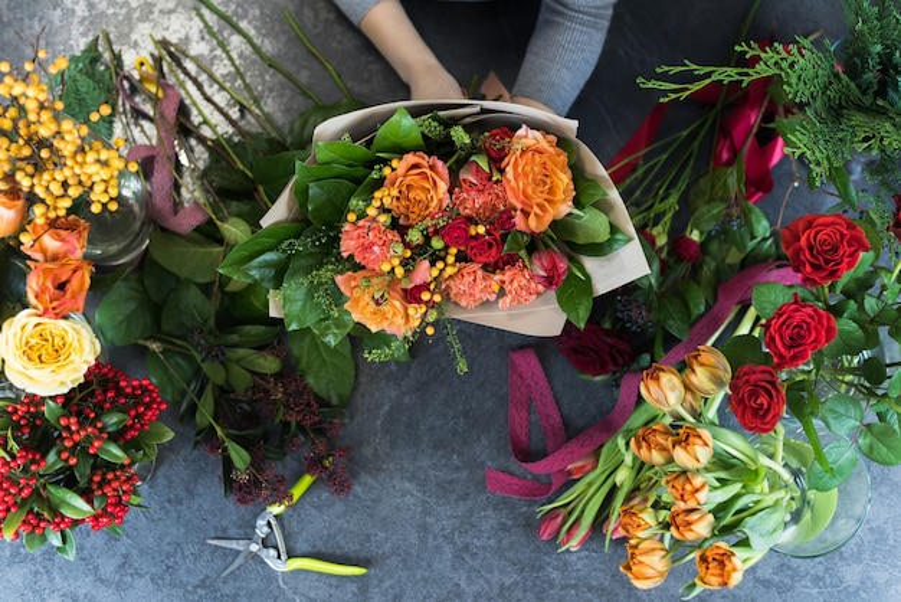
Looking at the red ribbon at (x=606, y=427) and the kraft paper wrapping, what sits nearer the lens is the kraft paper wrapping.
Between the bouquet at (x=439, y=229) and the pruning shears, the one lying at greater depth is the pruning shears.
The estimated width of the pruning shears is 0.4 feet.
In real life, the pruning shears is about 0.6 feet long.
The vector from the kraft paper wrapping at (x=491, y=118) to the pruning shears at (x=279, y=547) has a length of 1.9 feet.
